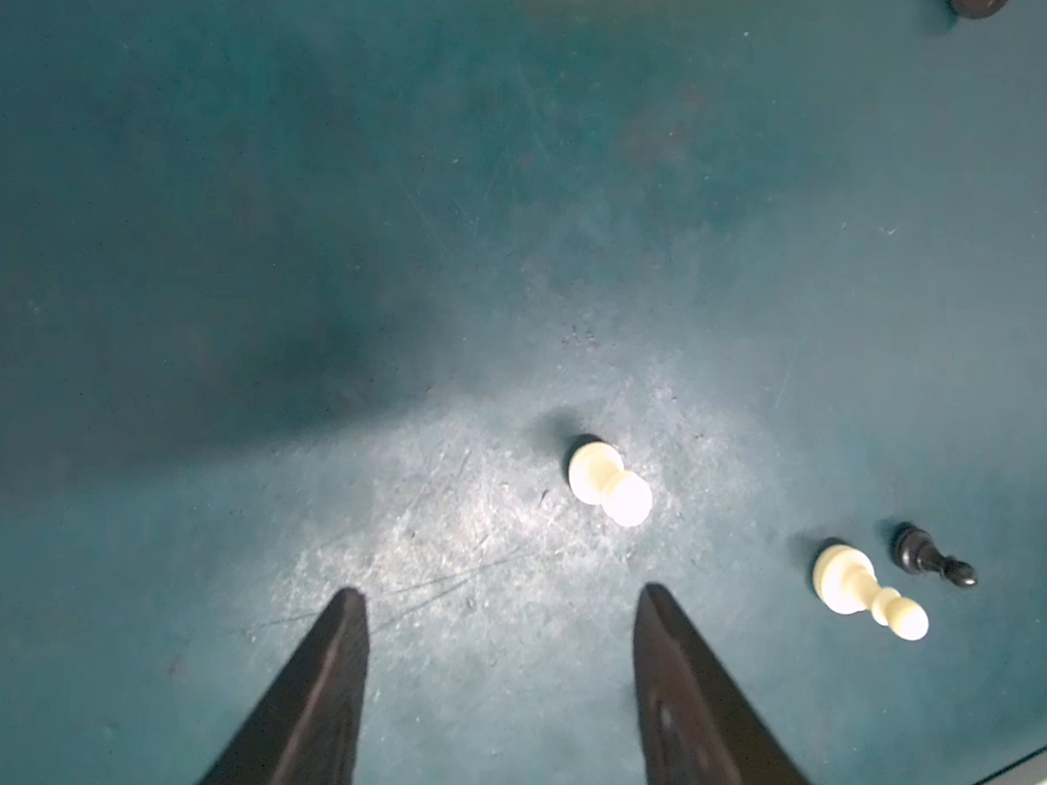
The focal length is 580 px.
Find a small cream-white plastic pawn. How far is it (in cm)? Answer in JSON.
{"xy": [605, 485], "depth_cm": 16.1}
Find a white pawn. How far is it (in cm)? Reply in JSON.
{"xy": [846, 586], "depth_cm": 19.4}
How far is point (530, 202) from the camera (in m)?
0.171
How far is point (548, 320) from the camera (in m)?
0.173
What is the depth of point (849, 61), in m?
0.195
